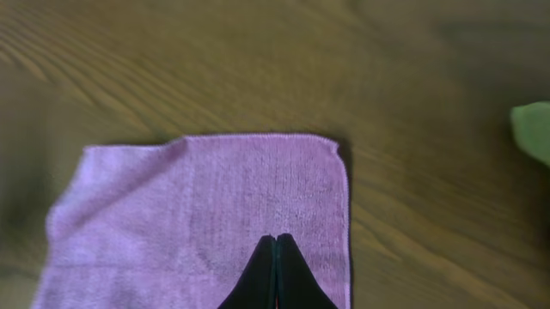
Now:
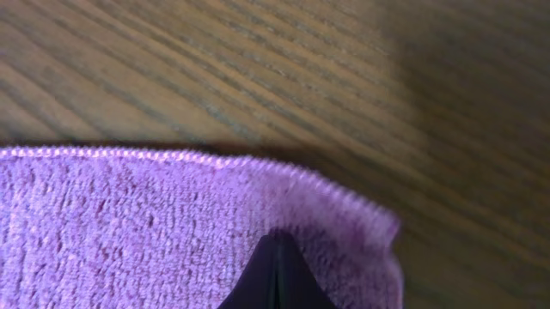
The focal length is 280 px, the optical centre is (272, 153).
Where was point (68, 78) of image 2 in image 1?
[229, 113]
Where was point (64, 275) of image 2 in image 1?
[232, 180]
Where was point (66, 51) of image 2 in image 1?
[228, 104]
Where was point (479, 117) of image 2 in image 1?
[376, 120]
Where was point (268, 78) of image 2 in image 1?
[300, 110]
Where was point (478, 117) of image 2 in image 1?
[376, 120]
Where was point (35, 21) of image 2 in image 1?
[217, 94]
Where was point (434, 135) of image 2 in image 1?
[360, 127]
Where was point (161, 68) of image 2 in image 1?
[262, 108]
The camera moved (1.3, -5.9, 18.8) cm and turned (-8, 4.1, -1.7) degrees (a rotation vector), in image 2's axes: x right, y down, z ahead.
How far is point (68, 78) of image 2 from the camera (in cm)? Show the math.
Same point in image 1: (229, 113)
Lens distortion: small
Without the rotation = (229, 113) rotated by (8, -4.1, 1.7) degrees = (208, 70)
Shift in x = 208 − 68 = 140 px
Pixels from centre = 208 − 272 = -64 px
Depth = (focal length × move right − pixels from centre × move ahead) / shift = (280 × 1.3 − (-64) × 18.8) / 140 = (364 − (-1203.2)) / 140 = 1567.2 / 140 = 11.2 cm
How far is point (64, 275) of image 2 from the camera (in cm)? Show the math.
Same point in image 1: (232, 180)
Lens distortion: small
Without the rotation = (232, 180) rotated by (8, -4.1, 1.7) degrees = (211, 139)
Shift in x = 211 − 64 = 147 px
Pixels from centre = 211 − 272 = -61 px
Depth = (focal length × move right − pixels from centre × move ahead) / shift = (280 × 1.3 − (-61) × 18.8) / 147 = (364 − (-1146.8)) / 147 = 1510.8 / 147 = 10.3 cm
